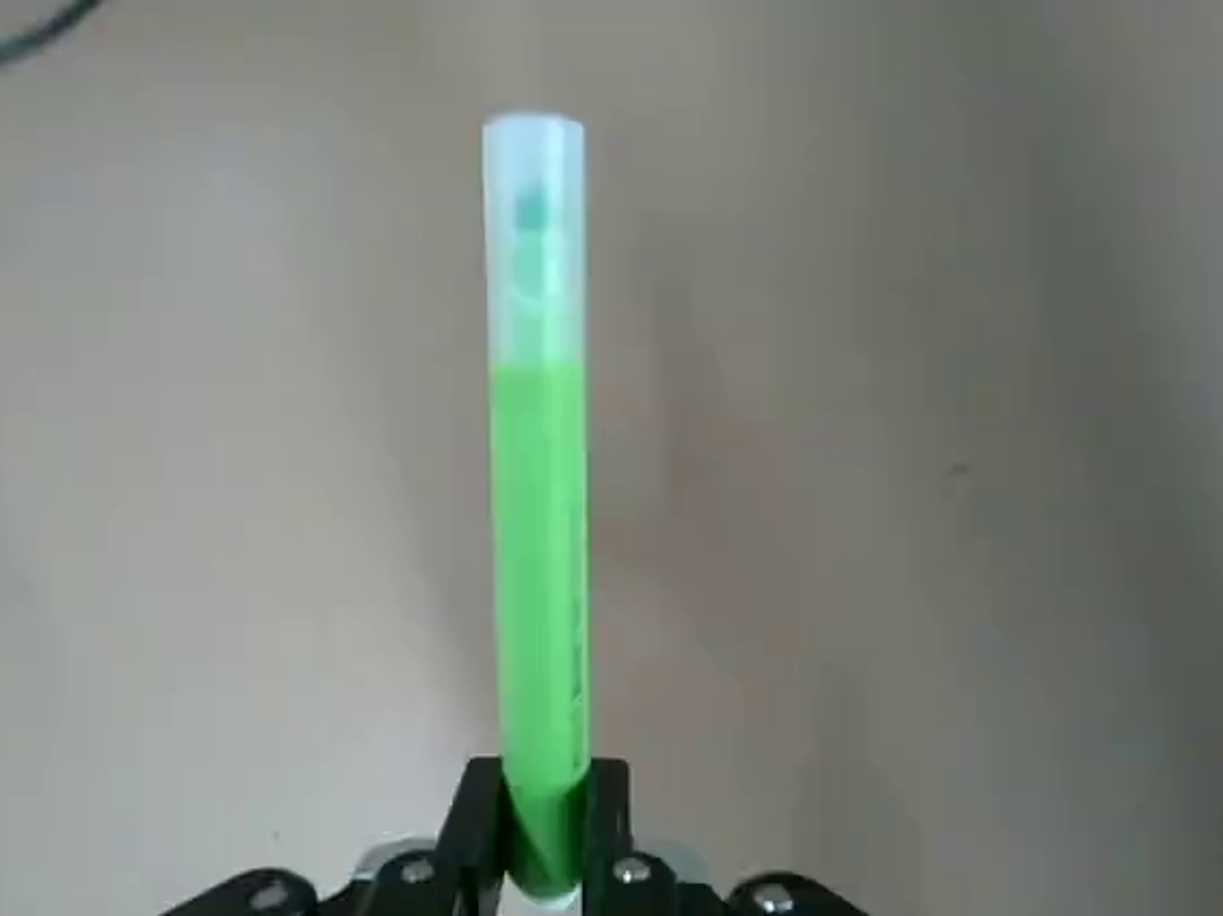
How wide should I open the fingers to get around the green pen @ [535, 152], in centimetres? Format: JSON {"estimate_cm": 1.5}
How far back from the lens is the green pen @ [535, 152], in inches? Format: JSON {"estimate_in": 4.8}
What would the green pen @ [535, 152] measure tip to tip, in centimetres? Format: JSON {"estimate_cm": 12.8}
